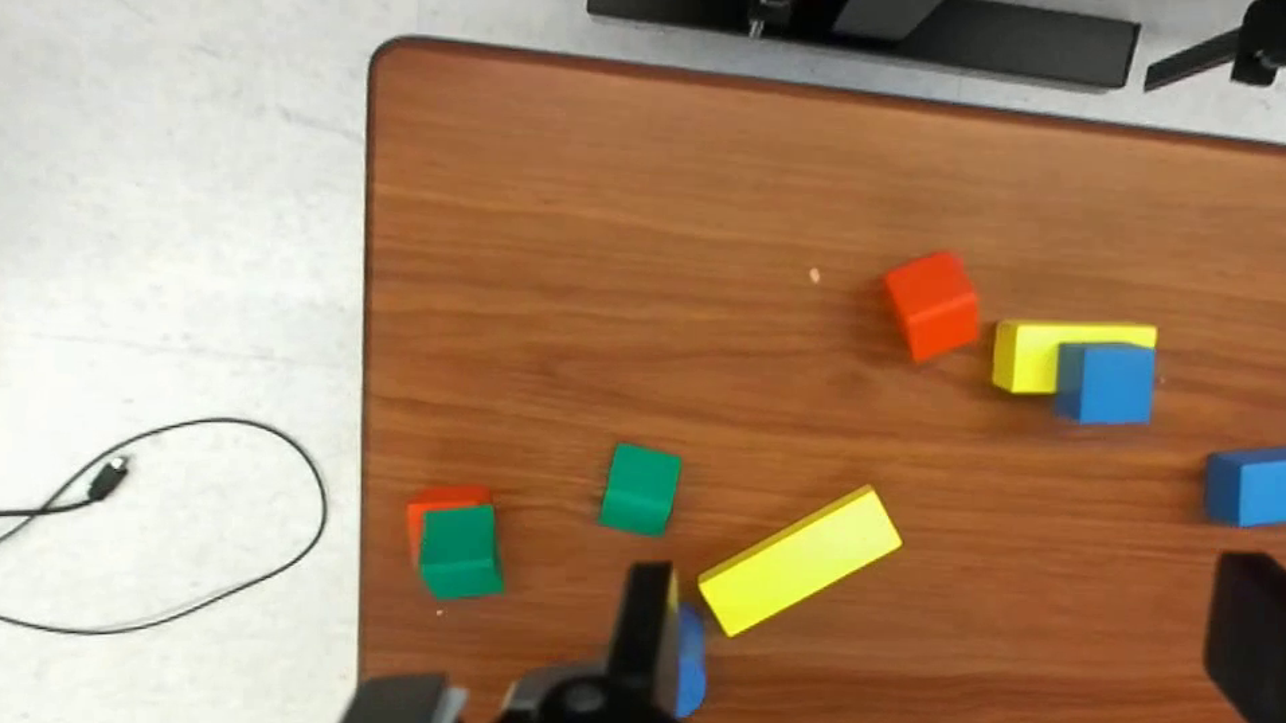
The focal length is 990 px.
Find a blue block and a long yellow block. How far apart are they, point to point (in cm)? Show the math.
Blue block: pixel (1279, 485), depth ≈ 44.3 cm
Long yellow block: pixel (784, 569), depth ≈ 45.0 cm
Gap across the image ≈ 22.6 cm
Depth gap = 45.0 - 44.3 = 0.7 cm
Distance = √(gap across the image² + depth gap²) = √(22.6² + 0.7²) = 22.6 cm
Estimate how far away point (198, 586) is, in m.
1.21
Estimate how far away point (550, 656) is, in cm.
47.2
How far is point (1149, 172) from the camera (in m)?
0.43
